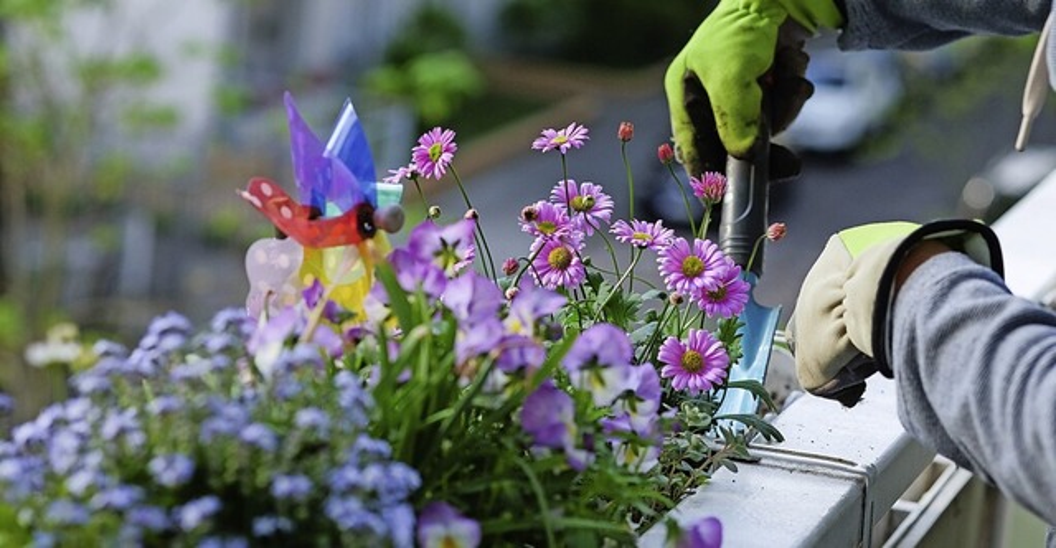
What's the camera's distance to the glove cuff near (x=946, y=235)?
A) 1.52 m
B) 0.72 m
A
How far does the glove cuff near (x=946, y=235) extend at its longest?
A) 0.03 m
B) 0.05 m
C) 0.11 m
D) 0.07 m
C
I'm curious how wide the colorful pinwheel toy is.
A) 0.08 m
B) 0.13 m
B
The garden tool or the beige gardening glove near (x=865, y=301), farther from camera?
A) the beige gardening glove
B) the garden tool
B
I'd like the distance from the camera to the colorful pinwheel toy.
A) 1.02 m
B) 1.55 m
C) 2.37 m
B
